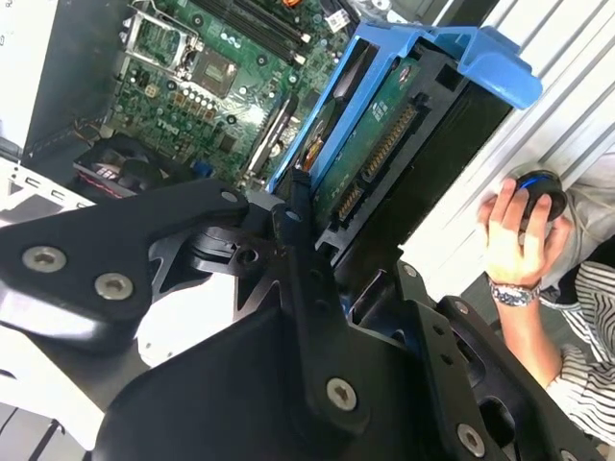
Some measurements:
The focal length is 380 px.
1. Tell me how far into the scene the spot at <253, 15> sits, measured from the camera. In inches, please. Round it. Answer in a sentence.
The spot at <253, 15> appears at a camera distance of 15 in.
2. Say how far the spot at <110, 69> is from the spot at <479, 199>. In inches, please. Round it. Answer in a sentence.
Going straight from the spot at <110, 69> to the spot at <479, 199> covers 19 in.
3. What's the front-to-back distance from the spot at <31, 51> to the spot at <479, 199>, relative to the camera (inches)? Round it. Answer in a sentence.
The difference in camera distance, the spot at <479, 199> minus the spot at <31, 51>, is 9 in.
